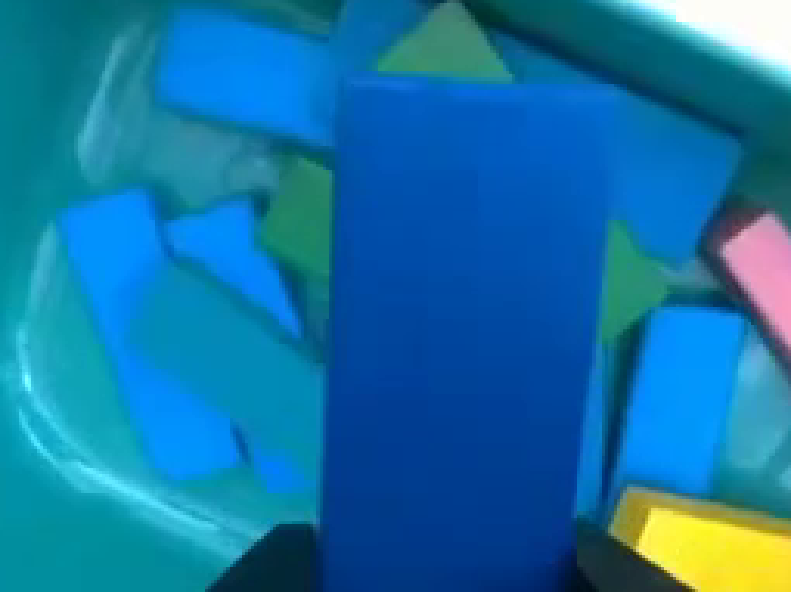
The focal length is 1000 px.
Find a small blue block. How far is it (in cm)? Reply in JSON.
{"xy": [243, 72], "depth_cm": 24.4}
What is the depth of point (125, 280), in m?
0.263
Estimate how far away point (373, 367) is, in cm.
9.3
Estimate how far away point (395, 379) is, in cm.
9.3
